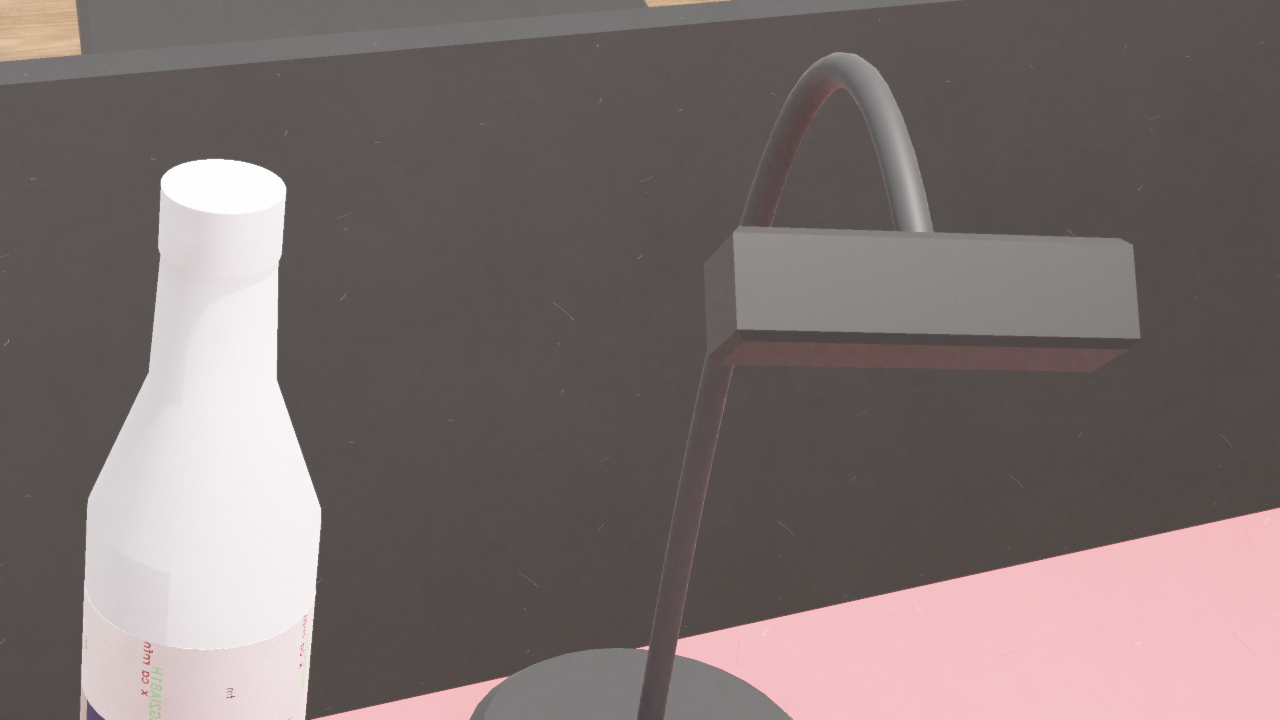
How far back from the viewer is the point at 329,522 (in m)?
1.101

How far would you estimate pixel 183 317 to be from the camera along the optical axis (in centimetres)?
63.9

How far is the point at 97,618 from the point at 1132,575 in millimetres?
439

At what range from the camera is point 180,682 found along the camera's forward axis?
0.671 m

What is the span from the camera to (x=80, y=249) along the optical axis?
0.979m

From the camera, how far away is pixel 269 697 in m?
0.685

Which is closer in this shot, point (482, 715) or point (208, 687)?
point (208, 687)

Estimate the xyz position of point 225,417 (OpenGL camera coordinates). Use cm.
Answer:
(-10.3, -1.4, -65.0)

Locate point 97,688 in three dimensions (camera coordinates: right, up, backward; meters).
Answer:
(-0.142, -0.086, -0.685)

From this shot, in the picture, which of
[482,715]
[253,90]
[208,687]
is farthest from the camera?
[253,90]

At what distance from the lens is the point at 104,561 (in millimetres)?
665

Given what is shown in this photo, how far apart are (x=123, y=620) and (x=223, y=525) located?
39mm

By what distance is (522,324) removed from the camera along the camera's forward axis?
43.32 inches

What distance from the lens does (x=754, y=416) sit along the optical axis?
1.193 metres

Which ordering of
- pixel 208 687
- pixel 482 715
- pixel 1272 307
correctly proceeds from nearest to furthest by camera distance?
1. pixel 208 687
2. pixel 482 715
3. pixel 1272 307

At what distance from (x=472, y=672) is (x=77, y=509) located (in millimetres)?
224

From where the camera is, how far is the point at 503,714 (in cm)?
82.0

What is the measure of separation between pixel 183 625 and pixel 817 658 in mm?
298

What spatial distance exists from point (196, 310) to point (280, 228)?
0.093 ft

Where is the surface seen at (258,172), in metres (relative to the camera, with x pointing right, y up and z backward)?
(-0.094, 0.046, -0.646)

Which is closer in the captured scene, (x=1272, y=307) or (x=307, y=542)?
(x=307, y=542)

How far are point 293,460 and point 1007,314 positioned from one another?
20.2 centimetres
